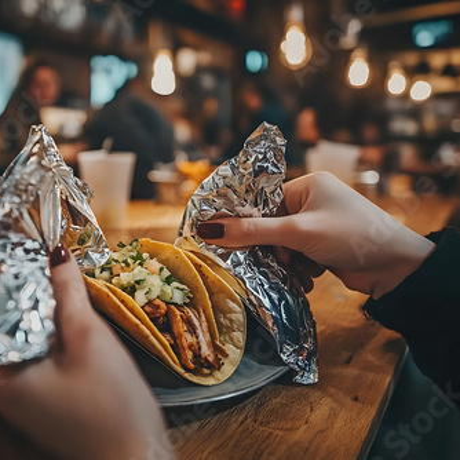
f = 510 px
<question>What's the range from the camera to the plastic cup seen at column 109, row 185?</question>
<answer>72.9 cm</answer>
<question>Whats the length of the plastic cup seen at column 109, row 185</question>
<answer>11.1 cm</answer>
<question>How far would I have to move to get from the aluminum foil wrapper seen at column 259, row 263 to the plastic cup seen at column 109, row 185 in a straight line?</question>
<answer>35.0 cm</answer>
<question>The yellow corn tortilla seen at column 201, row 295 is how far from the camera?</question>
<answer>42.5 cm</answer>
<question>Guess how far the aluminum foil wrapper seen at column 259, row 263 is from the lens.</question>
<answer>43.1 cm</answer>
